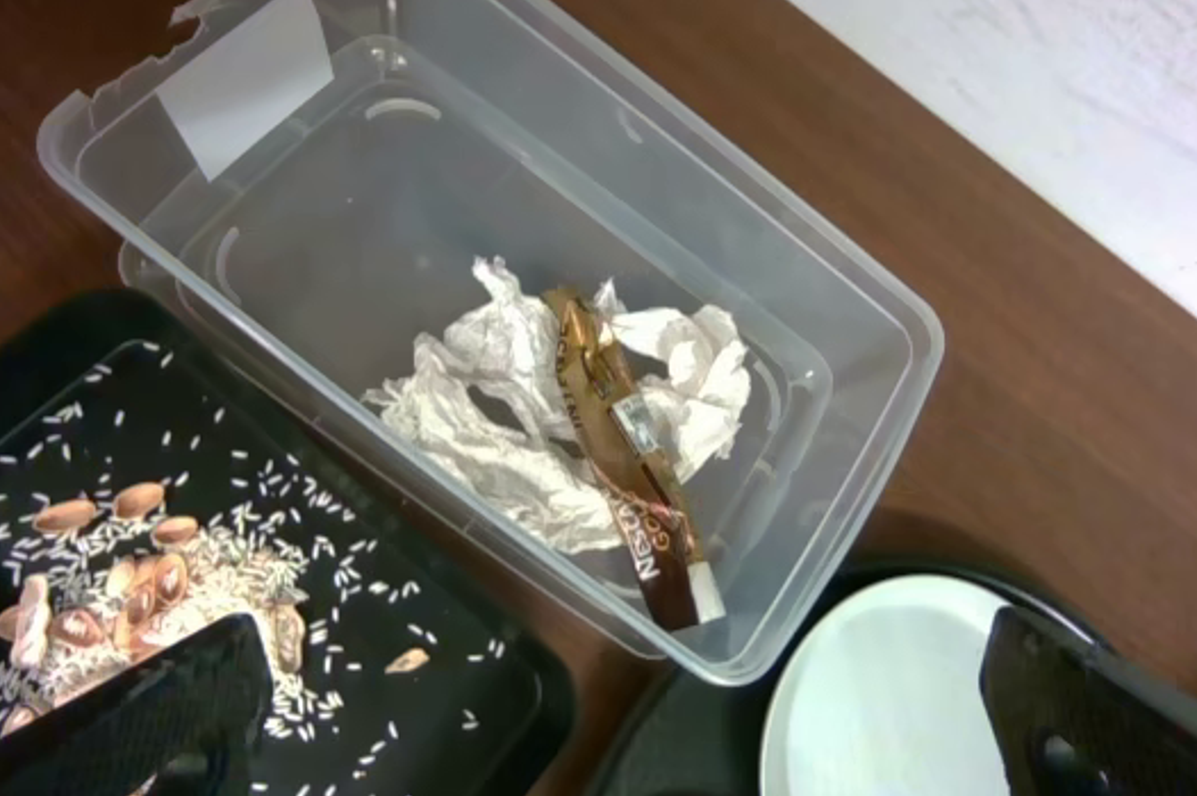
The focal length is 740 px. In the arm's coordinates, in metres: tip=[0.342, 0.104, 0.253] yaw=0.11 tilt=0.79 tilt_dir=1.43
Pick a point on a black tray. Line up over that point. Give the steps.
Black tray: at (162, 380)
Going straight down, the gripper lands at: (487, 631)
Gap right in the picture ≈ -0.152 m
Gap up in the picture ≈ 0.106 m
Picture right, in the arm's axes = (cos(yaw), sin(yaw)) = (cos(0.11), sin(0.11)) = (0.994, 0.110)
Picture up, in the arm's axes = (-sin(yaw), cos(yaw)) = (-0.110, 0.994)
Move = gap right × picture right + gap up × picture up = -0.152 × (0.994, 0.110) + 0.106 × (-0.110, 0.994) = (-0.163, 0.089) m
Goal = tip + move = (0.342, 0.104) + (-0.163, 0.089) = (0.179, 0.193) m
Length of the move = √((-0.163)² + 0.089²) = 0.186 m
Lined up to begin with (within 0.02 m)? 0.186 ≥ 0.02, so no
